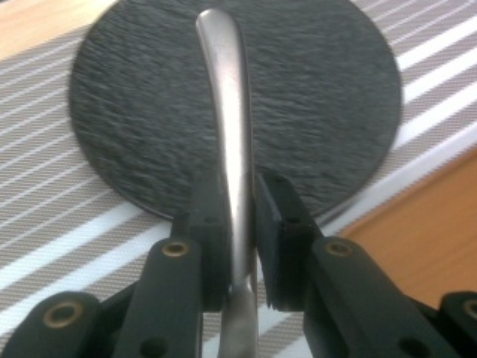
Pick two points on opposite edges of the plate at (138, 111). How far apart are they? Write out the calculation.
Actual size: about 19.7 cm
Opposite edges: (71, 109), (401, 109)
Size in pixels = 401 - 71 = 330 px
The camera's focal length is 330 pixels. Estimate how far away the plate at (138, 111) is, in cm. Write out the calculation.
Distance = focal length * actual size / size in pixels = 330 * 19.7 / 330 = 19.7 cm
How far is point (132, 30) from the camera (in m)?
0.224
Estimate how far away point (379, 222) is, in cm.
18.1
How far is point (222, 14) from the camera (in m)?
0.111
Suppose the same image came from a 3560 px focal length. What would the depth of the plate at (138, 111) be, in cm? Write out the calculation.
Distance = focal length * actual size / size in pixels = 3560 * 19.7 / 330 = 212.5 cm
